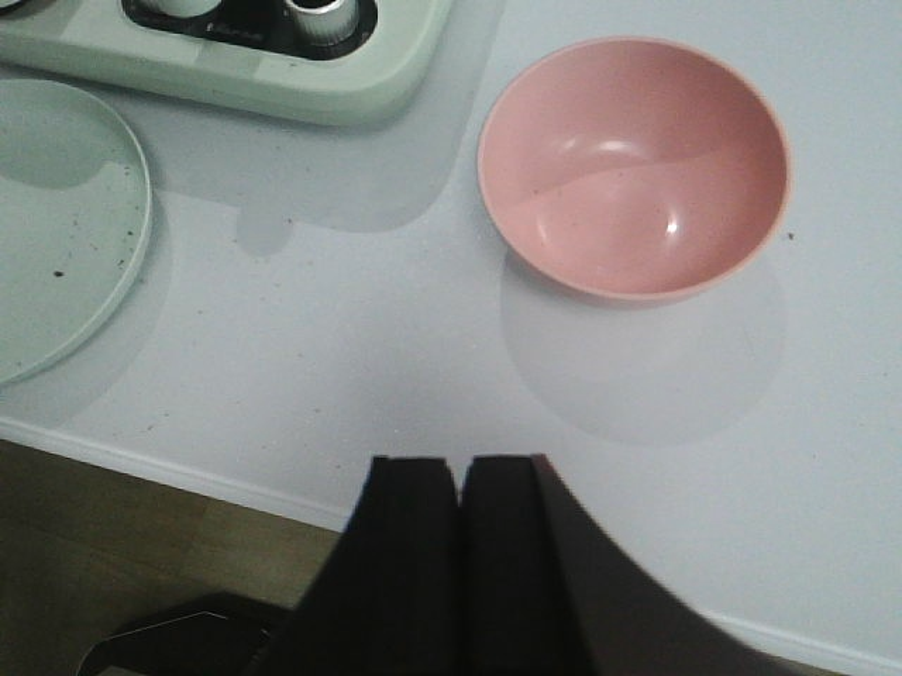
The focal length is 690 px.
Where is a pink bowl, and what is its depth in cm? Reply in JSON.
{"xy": [634, 166], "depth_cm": 35.7}
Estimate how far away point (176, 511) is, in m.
1.126
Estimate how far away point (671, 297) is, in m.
0.282
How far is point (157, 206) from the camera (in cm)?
38.1
